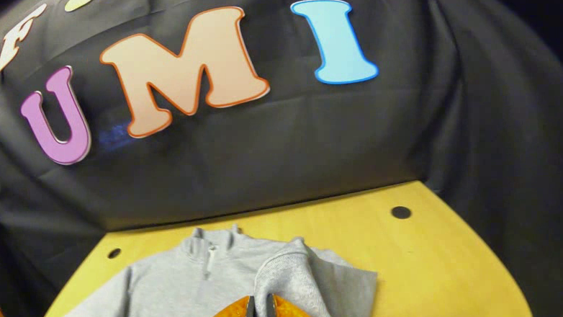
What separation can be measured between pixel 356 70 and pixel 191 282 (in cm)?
72.9

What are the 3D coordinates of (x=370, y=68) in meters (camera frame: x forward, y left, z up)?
(0.593, -0.256, 0.303)

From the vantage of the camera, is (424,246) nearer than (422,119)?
Yes

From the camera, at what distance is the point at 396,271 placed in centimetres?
34.1

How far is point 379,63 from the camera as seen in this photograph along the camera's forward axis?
23.33 inches

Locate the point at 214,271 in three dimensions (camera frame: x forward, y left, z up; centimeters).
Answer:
(41.5, 13.8, -26.5)

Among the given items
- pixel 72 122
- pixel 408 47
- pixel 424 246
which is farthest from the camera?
pixel 408 47

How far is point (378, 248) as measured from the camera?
1.357 feet

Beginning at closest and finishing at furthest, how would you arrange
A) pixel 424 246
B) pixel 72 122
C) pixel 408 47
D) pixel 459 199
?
1. pixel 424 246
2. pixel 72 122
3. pixel 408 47
4. pixel 459 199

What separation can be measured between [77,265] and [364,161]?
1.06 meters

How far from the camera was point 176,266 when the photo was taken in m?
0.45

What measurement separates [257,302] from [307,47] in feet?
2.07

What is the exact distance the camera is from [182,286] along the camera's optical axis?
1.265ft

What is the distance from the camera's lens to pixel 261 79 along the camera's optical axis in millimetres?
552

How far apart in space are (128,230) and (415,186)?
37.64 inches

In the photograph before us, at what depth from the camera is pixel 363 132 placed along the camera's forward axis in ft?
2.00

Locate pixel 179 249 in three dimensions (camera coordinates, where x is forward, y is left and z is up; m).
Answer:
(0.496, 0.255, -0.251)

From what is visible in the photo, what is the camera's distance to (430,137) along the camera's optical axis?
669 mm

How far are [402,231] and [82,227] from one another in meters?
0.98

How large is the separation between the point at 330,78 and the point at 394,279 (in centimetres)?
54.4

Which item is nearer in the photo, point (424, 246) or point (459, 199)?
point (424, 246)

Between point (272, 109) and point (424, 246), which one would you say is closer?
point (424, 246)

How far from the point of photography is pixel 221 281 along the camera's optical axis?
0.39m
